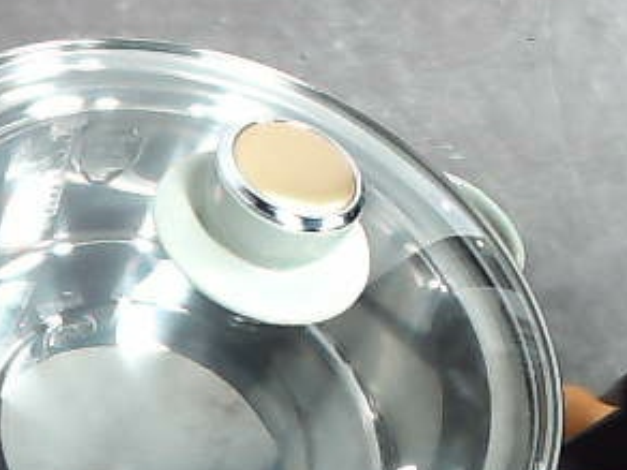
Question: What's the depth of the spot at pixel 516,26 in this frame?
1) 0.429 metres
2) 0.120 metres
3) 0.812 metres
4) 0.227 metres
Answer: 3

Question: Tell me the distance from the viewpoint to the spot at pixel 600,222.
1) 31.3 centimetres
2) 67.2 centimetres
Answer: 2

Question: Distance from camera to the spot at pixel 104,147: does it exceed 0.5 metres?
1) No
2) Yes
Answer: 1

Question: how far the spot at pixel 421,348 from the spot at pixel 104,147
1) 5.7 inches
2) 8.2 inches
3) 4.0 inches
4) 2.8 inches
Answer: 1

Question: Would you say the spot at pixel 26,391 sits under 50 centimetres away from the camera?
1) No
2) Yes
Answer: 2

